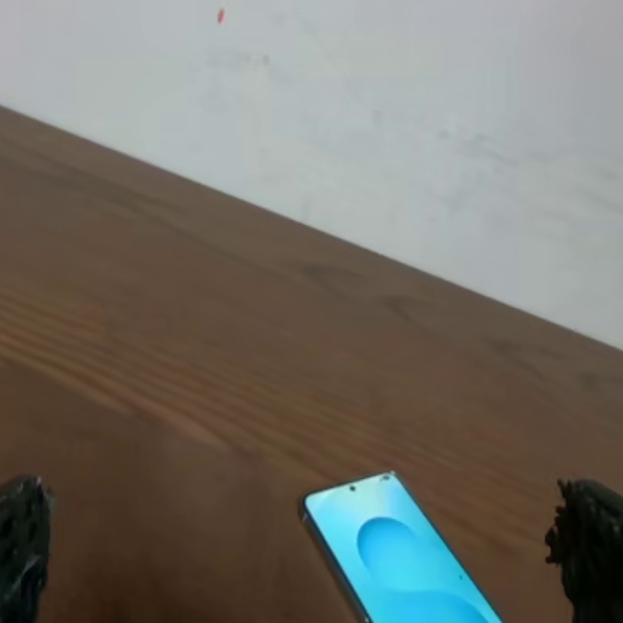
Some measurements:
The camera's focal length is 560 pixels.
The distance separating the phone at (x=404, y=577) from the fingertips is 21.2 centimeters.
